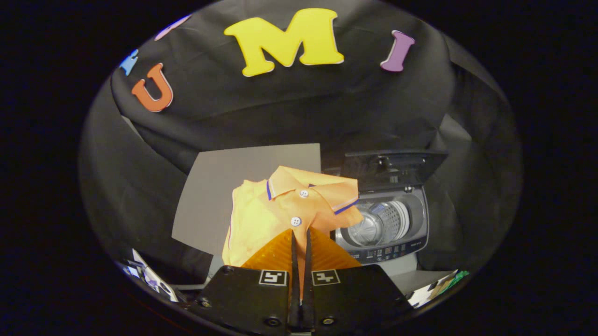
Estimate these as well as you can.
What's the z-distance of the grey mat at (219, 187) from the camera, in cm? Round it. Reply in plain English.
The grey mat at (219, 187) is at a depth of 30cm.
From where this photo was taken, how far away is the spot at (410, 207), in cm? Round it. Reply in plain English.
Looking through the camera, the spot at (410, 207) is about 49cm away.
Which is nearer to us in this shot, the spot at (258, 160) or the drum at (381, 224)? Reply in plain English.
Of the spot at (258, 160) and the drum at (381, 224), the camera is closer to the spot at (258, 160).
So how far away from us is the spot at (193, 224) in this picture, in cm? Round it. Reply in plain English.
The camera is separated from the spot at (193, 224) by 25cm.
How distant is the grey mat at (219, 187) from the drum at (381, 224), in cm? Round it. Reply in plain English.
Taking depth into account, the drum at (381, 224) and the grey mat at (219, 187) are 86cm apart.
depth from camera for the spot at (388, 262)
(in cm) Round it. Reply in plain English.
The distance from the camera to the spot at (388, 262) is 37cm.
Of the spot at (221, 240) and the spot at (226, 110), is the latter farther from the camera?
yes
